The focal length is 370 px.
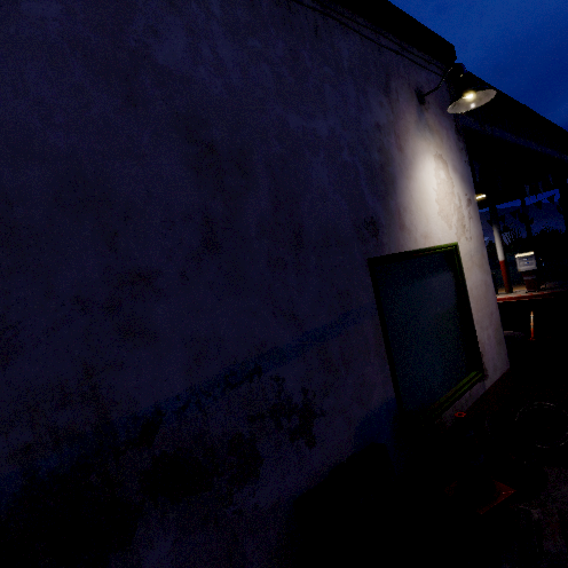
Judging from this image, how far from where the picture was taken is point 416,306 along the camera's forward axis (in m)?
3.49

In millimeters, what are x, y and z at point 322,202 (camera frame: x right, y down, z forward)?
(295, -614, 2736)

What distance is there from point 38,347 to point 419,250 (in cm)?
311

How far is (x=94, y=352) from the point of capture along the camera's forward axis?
65.0 inches

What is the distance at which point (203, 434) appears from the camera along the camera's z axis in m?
1.91

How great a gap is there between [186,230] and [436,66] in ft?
13.6

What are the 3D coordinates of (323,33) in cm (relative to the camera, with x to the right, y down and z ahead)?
(33, -207, 302)

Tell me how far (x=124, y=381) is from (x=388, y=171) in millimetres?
2833

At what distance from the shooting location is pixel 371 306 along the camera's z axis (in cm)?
295

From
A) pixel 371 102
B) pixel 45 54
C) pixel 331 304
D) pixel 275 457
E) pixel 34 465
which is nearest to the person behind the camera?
pixel 34 465

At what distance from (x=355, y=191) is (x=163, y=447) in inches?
90.6

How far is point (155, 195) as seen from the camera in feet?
6.30

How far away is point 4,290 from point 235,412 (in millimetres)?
1206

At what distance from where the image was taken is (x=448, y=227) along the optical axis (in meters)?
4.05

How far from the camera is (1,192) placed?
4.99ft

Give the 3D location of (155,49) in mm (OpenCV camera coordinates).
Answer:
(-692, -1270, 2029)

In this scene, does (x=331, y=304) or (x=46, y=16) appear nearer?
(x=46, y=16)

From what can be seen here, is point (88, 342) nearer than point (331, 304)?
Yes

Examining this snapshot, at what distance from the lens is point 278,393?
225 cm

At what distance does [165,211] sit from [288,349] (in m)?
1.10

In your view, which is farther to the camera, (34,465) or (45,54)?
(45,54)

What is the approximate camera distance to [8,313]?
4.87 feet

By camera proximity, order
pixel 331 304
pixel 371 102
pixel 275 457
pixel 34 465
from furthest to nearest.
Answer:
pixel 371 102 → pixel 331 304 → pixel 275 457 → pixel 34 465
